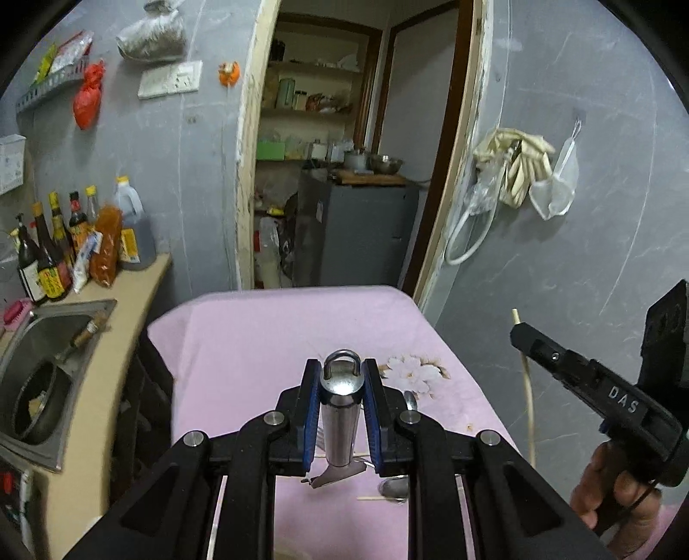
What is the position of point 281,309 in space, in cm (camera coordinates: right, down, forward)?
(-11.1, 1.8, 49.5)

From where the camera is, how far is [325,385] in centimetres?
10.8

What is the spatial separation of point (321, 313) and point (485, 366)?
0.75 metres

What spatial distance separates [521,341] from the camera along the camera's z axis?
14.6 cm

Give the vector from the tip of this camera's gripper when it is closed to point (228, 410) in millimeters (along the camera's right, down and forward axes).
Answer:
(-157, 120, 197)

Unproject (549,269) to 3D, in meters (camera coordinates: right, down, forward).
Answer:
(0.638, -0.095, 0.621)

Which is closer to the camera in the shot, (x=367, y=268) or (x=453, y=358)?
(x=453, y=358)

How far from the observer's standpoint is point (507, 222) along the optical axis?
756mm

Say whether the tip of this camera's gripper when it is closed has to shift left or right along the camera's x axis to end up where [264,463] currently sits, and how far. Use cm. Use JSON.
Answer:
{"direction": "left", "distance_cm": 2.0}

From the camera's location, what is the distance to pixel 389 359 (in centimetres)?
46.5

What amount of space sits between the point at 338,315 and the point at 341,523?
37.9 cm

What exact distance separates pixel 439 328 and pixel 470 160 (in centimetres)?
74.7

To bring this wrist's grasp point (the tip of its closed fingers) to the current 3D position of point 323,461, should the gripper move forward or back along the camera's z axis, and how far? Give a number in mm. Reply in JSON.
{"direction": "forward", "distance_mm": 162}

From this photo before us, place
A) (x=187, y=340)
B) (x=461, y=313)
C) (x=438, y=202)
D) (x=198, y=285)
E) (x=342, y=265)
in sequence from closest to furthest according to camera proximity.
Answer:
(x=187, y=340), (x=198, y=285), (x=438, y=202), (x=461, y=313), (x=342, y=265)

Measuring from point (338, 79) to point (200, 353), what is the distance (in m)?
2.10

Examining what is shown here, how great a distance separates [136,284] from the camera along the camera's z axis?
511mm

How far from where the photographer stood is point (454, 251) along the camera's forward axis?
3.090 ft

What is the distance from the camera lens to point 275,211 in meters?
1.79

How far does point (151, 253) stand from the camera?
58.2 centimetres

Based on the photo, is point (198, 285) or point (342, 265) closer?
point (198, 285)

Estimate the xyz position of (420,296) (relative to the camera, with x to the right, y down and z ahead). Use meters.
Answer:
(0.343, -0.015, 1.106)

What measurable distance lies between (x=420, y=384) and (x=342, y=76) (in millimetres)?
2129

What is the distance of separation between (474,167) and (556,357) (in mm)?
898

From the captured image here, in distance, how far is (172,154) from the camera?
0.51 meters

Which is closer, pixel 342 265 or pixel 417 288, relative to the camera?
pixel 417 288

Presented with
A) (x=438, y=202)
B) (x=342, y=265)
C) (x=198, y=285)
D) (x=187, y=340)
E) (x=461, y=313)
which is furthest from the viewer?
(x=342, y=265)

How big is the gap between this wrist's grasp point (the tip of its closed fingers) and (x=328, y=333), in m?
0.36
